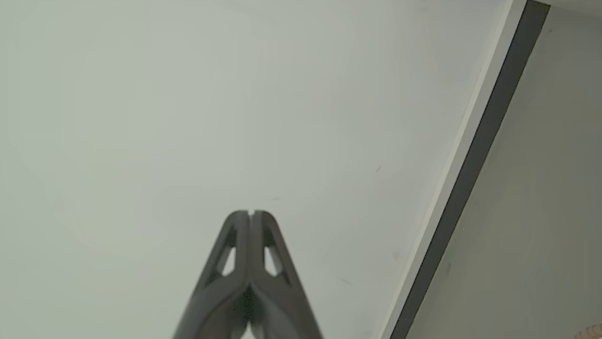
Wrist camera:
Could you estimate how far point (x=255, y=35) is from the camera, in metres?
0.616
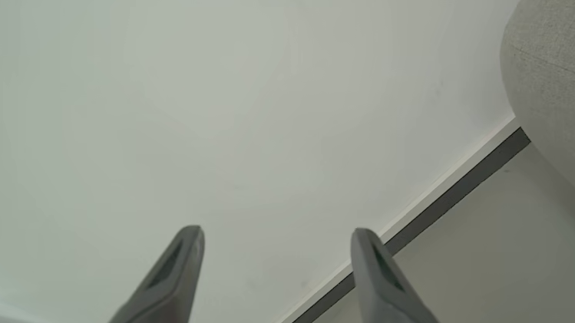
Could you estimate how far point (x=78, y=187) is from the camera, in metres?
0.734
